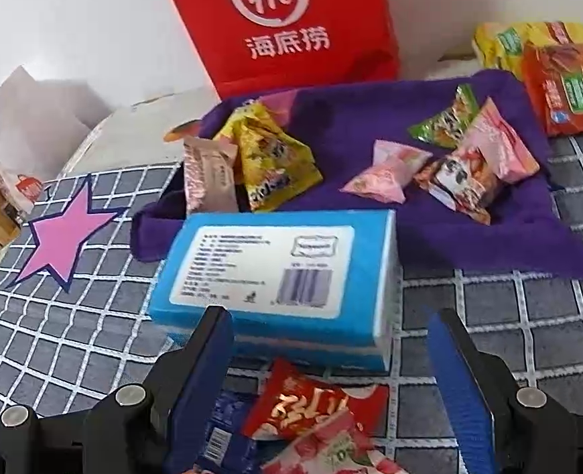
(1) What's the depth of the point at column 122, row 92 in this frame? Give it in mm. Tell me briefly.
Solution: 652 millimeters, roughly.
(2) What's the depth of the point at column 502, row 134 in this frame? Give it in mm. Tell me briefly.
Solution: 274 millimeters, roughly.
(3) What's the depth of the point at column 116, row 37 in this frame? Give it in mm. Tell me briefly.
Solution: 567 millimeters, roughly.
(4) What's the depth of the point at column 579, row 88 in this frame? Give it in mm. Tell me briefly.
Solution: 303 millimeters, roughly.
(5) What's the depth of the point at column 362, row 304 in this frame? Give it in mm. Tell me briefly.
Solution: 219 millimeters, roughly.
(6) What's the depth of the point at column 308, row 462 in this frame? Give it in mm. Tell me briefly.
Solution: 200 millimeters, roughly.
